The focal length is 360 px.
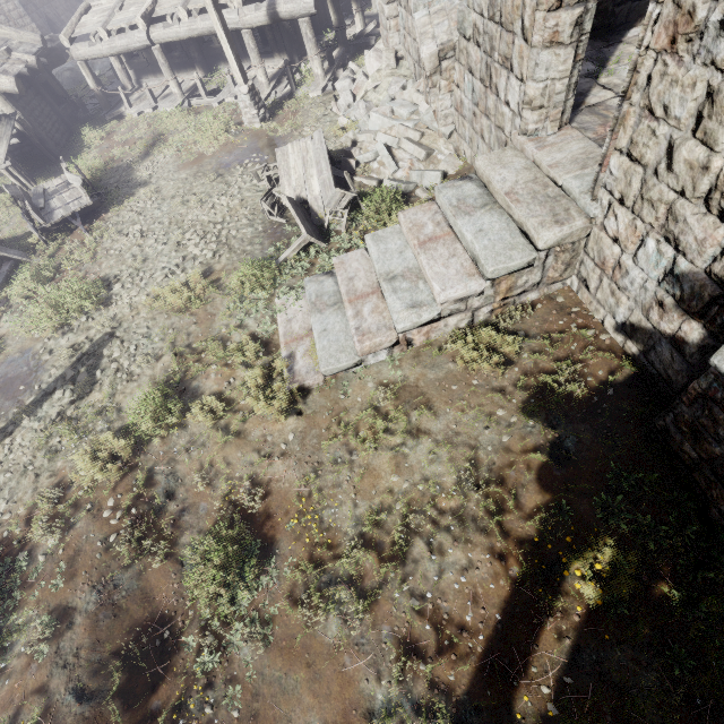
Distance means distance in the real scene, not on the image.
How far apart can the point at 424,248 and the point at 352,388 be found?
8.91ft

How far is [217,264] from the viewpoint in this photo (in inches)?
356

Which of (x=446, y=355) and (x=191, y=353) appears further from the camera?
(x=191, y=353)

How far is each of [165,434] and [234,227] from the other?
5.94 m

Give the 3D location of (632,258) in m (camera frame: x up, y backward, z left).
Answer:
(1.28, -4.46, -3.34)

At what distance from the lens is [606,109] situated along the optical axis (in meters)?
6.11

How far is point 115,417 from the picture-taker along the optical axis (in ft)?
22.9

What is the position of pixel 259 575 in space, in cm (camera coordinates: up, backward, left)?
(-319, -541, 153)

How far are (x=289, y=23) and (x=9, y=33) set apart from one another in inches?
499

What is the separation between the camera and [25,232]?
11.9 metres

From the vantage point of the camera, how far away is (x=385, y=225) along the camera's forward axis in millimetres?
8414

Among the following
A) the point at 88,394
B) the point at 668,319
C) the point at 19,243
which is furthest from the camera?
the point at 19,243

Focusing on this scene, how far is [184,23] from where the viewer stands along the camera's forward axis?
13.4 meters

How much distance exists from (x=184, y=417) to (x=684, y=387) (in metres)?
7.51

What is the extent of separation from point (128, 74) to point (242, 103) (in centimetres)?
1009

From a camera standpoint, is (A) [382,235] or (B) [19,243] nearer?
(A) [382,235]

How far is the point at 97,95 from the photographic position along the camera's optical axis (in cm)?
1662

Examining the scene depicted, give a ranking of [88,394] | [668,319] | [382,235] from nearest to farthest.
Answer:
[668,319] → [382,235] → [88,394]

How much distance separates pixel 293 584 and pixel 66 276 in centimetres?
1052

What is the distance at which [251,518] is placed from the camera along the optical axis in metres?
5.93

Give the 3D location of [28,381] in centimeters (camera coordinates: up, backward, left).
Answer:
(-44, -807, 743)

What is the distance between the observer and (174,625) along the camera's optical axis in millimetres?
5375

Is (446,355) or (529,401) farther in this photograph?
(446,355)
